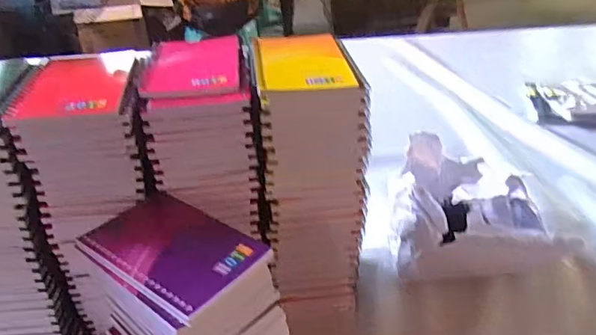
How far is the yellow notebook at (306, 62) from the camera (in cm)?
45.4
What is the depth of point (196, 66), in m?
0.452
